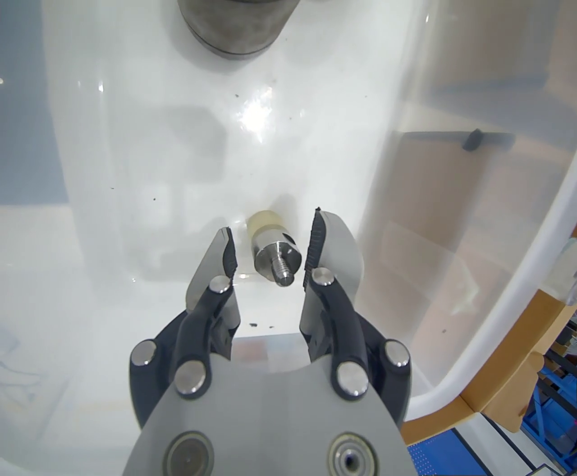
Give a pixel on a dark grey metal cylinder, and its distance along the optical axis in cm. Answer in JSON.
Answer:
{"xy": [234, 27], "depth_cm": 6.9}

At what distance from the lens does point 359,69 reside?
0.401 ft

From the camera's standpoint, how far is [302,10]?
105 millimetres

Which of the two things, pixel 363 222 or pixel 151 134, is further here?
pixel 363 222

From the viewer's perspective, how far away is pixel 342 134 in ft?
0.45

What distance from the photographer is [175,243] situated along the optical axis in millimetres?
142

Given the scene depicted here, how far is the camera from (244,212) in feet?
0.47

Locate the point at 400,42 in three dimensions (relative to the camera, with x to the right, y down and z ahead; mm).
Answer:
(71, -111, 120)

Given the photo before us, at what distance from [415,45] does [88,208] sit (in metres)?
0.22

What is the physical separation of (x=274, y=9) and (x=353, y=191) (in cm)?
11.3

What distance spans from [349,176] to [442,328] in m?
0.10

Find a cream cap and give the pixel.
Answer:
[272,252]

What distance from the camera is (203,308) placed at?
0.08m

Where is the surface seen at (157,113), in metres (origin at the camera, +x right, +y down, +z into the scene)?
(-0.066, -0.061, 0.111)

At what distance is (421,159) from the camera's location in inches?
4.83

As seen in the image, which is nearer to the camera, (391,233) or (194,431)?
(194,431)

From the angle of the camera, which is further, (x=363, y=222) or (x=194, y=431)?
(x=363, y=222)

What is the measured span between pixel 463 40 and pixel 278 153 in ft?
0.37

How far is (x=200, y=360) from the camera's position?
60 millimetres
